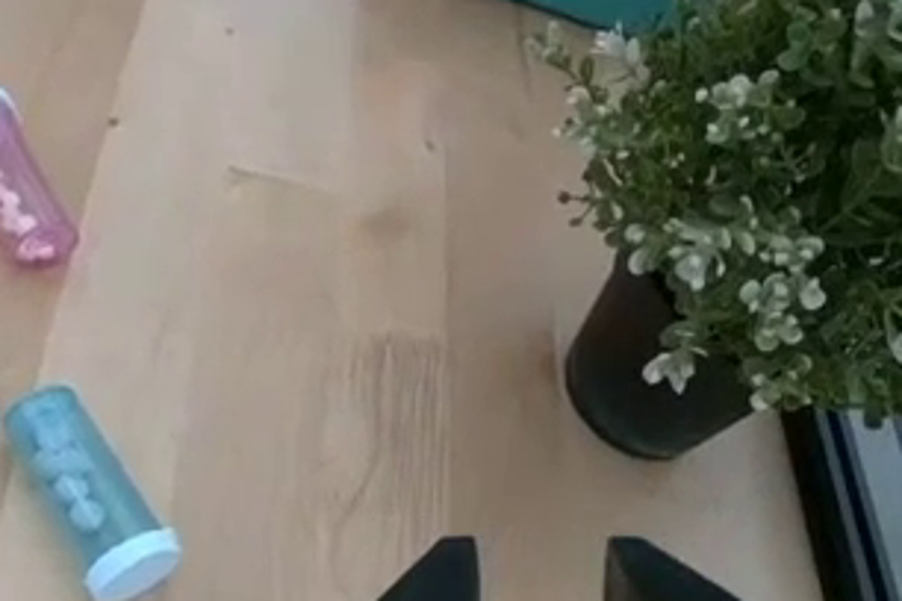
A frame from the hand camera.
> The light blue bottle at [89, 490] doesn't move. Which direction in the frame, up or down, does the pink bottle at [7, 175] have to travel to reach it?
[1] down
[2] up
[1]
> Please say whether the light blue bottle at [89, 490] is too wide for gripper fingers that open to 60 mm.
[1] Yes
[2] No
[2]
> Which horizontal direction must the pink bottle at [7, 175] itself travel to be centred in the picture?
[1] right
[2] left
[1]
